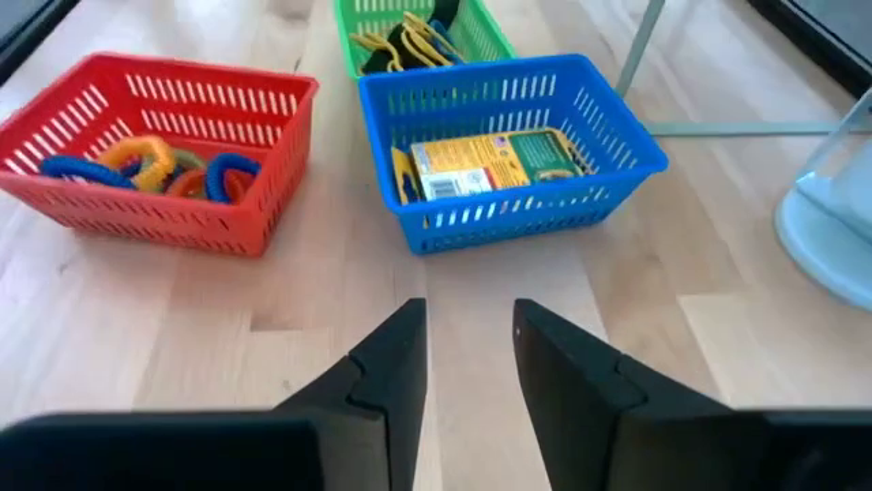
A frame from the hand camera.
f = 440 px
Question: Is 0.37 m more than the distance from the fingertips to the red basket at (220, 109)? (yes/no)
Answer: yes

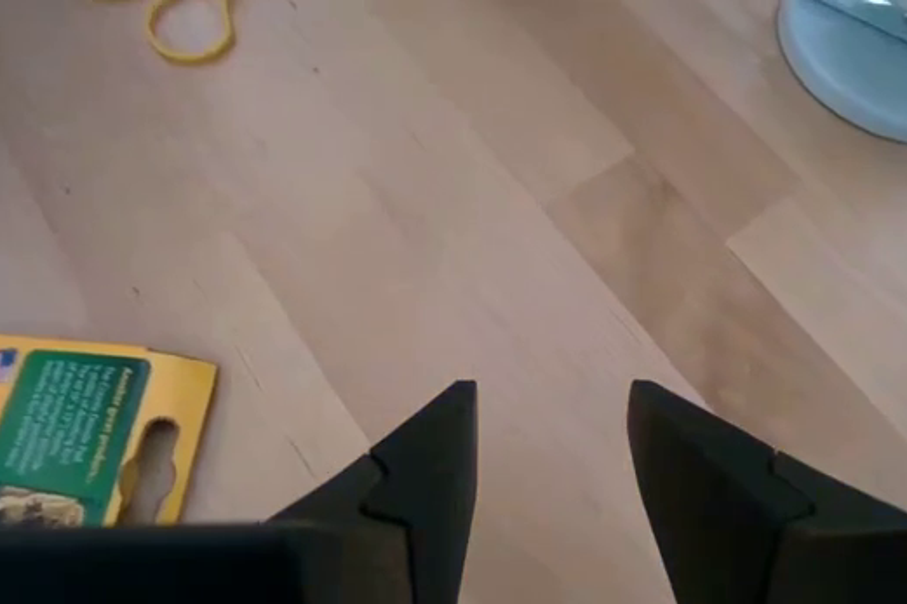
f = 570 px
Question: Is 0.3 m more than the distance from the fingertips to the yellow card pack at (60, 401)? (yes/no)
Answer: yes

